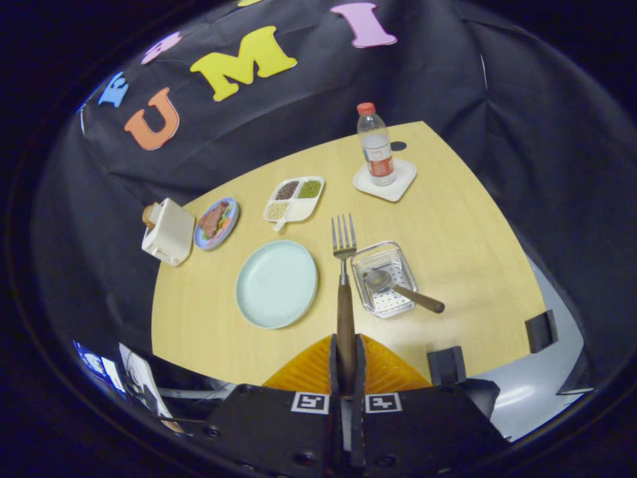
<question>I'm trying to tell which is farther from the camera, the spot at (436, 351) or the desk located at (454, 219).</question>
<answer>The desk located at (454, 219)</answer>
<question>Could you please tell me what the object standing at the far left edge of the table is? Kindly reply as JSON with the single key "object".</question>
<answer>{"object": "white toaster"}</answer>
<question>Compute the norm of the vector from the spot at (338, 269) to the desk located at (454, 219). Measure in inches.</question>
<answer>10.2 inches</answer>
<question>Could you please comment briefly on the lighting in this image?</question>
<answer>Bright on the table, with dark edges.</answer>
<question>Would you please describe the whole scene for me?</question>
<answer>A gripper holds a fork with a dark handle over a light wooden table set with tableware and several food-related items. Among them are a pale blue-green plate, a divided dish and a metal basket with a utensil resting on it. Colourful letters are attached to the dark fabric behind the table.</answer>
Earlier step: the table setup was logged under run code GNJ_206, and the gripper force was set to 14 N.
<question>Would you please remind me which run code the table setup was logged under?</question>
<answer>The table setup was logged under run code GNJ_206.</answer>
